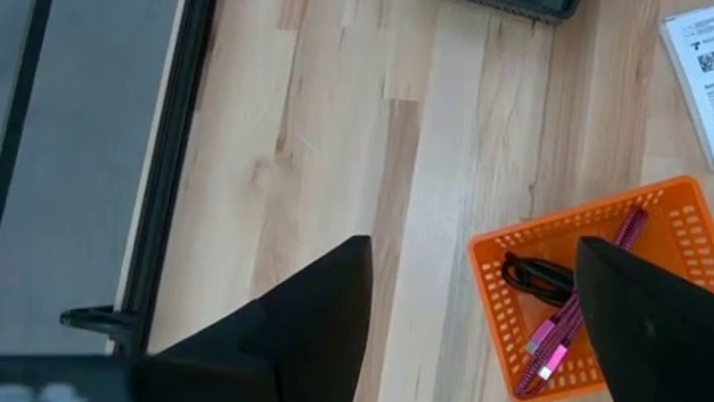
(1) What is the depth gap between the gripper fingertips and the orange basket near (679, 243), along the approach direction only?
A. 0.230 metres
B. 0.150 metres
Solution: A
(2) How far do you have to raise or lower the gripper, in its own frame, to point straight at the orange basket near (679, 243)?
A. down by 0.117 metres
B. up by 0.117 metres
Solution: A
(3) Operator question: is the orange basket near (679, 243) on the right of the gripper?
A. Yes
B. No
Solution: A
